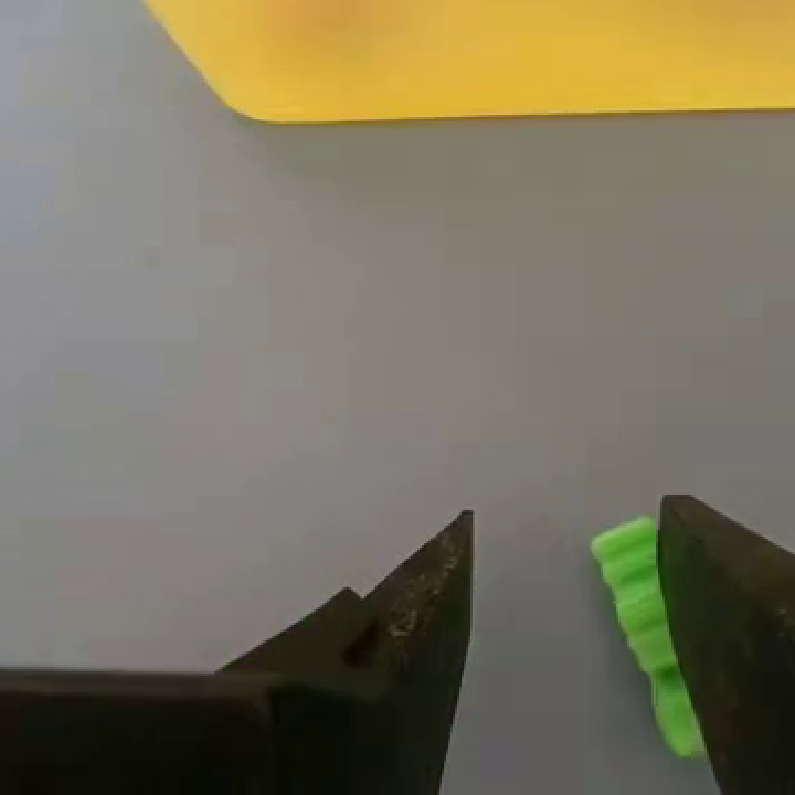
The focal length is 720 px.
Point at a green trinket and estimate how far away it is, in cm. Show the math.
Pixel: (641, 626)
Edge pixels: (622, 525), (669, 750)
Size in pixels = √((669 − 622)² + (750 − 525)²) = 230 px
True size ≈ 3.6 cm
Depth = focal length × true size / size in pixels = 720 × 3.6 / 230 = 11.3 cm
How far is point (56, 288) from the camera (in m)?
0.148
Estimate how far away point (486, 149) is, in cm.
15.5
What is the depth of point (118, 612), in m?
0.126
